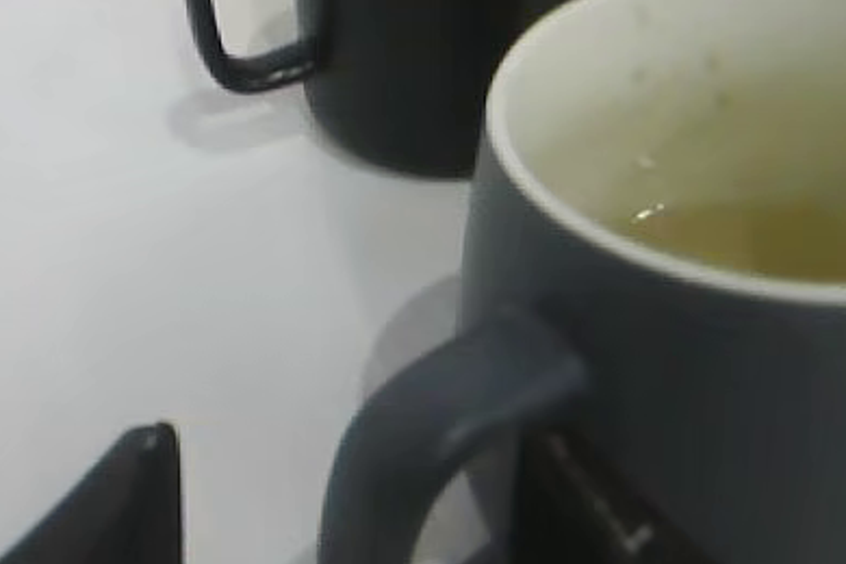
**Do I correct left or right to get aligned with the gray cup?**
Right

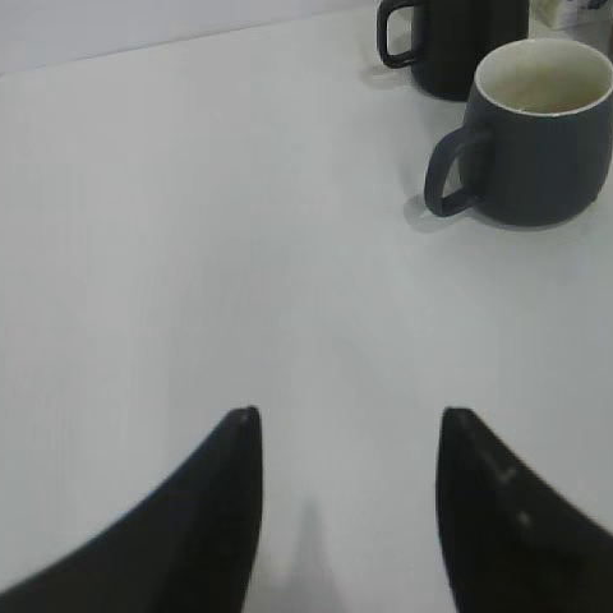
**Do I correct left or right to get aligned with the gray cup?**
Right

